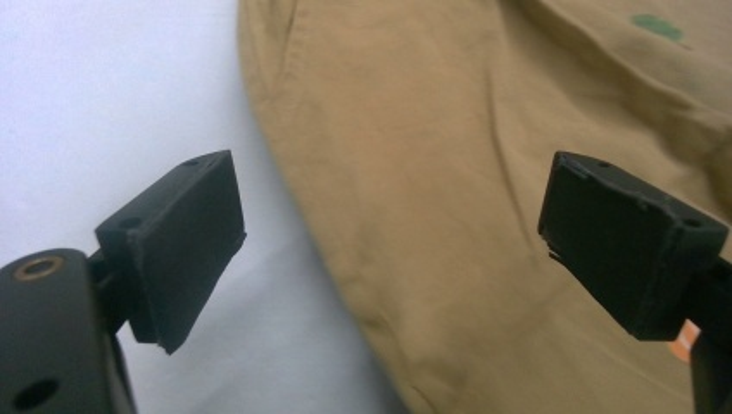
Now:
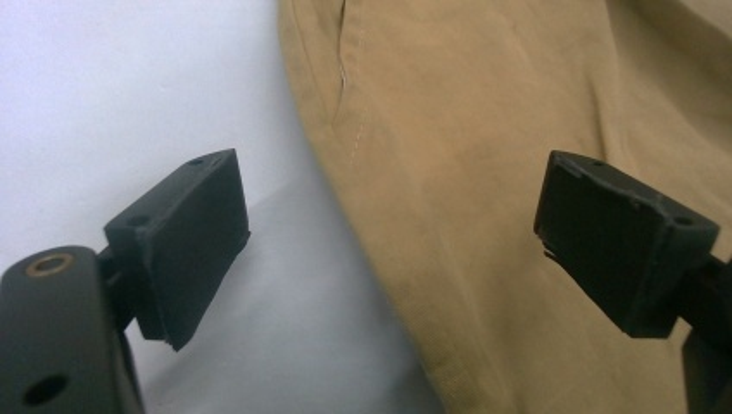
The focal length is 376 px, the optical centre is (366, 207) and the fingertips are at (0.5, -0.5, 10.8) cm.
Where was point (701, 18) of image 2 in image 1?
[566, 18]
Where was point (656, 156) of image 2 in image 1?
[540, 127]
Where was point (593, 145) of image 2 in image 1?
[487, 119]
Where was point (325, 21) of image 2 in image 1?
[275, 29]
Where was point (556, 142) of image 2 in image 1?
[459, 118]
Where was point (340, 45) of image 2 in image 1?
[287, 46]
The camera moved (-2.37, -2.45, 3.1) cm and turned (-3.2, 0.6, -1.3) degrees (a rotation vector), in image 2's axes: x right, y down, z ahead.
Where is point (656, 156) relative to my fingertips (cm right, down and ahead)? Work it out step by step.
Match in image 1: (540, 127)
Lens distortion: small
Corrected for the turn = (540, 127) rotated by (3.2, -0.6, 1.3) degrees = (540, 109)
Disparity in x = 540 - 656 = -116 px
Pixels from centre = 540 - 366 = 174 px
Depth = (focal length * move right - pixels from centre * move ahead) / disparity = (376 * (-2.37) - 174 * 3.1) / (-116) = (-891.12 - 539.4) / (-116) = -1430.52 / (-116) = 12.3 cm
Right of the camera = (x - centre x) * depth / focal length = (656 - 366) * 12.3 / 376 = 9.5 cm
Down from the camera = (y - centre y) * depth / focal length = (156 - 207) * 12.3 / 376 = -1.7 cm
Offset = (right, down, depth) - fingertips = (9.5, -1.7, 12.3) - (0.5, -0.5, 10.8) = (9.0, -1.2, 1.5) cm
Between the fingers? no
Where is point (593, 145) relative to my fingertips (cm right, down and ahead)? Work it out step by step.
Match in image 1: (487, 119)
Lens distortion: small
Corrected for the turn = (487, 119) rotated by (3.2, -0.6, 1.3) degrees = (487, 100)
Disparity in x = 487 - 593 = -106 px
Pixels from centre = 487 - 366 = 121 px
Depth = (focal length * move right - pixels from centre * move ahead) / disparity = (376 * (-2.37) - 121 * 3.1) / (-106) = (-891.12 - 375.1) / (-106) = -1266.22 / (-106) = 11.9 cm
Right of the camera = (x - centre x) * depth / focal length = (593 - 366) * 11.9 / 376 = 7.2 cm
Down from the camera = (y - centre y) * depth / focal length = (145 - 207) * 11.9 / 376 = -2.0 cm
Offset = (right, down, depth) - fingertips = (7.2, -2.0, 11.9) - (0.5, -0.5, 10.8) = (6.7, -1.5, 1.1) cm
Between the fingers? no
